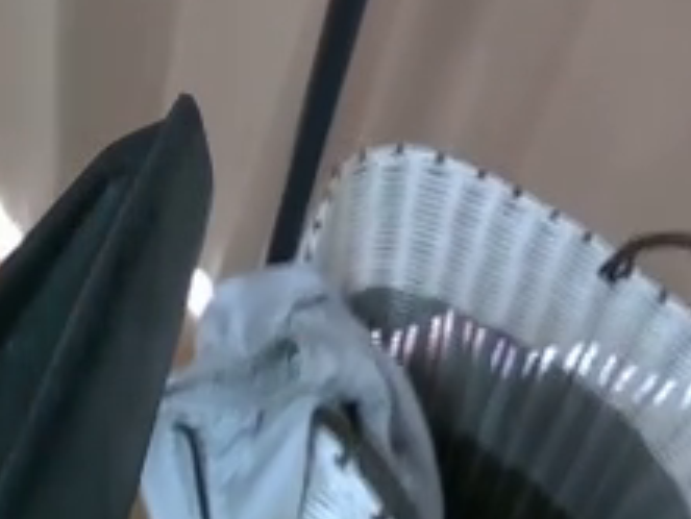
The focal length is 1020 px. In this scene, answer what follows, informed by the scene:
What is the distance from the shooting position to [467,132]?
105.5cm

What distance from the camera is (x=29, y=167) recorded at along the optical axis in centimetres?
112.9

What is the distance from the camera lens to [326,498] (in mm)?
573

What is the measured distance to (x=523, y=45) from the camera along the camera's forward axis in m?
0.972

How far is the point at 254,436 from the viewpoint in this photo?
0.589m

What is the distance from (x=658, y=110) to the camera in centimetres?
103.1

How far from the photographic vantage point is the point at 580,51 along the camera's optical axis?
97.6cm

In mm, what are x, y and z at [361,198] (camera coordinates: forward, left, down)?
(851, -16, -51)

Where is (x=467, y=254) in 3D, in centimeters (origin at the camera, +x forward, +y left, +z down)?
(84.4, -10.4, -0.4)

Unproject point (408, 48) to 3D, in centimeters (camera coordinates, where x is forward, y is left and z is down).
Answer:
(97.7, -6.3, -20.5)

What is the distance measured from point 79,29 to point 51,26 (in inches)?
1.03

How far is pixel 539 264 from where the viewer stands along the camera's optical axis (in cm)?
80.6

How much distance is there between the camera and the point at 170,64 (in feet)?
3.282

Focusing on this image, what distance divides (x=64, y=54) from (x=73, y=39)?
0.077 ft

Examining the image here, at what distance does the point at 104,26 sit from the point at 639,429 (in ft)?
1.995
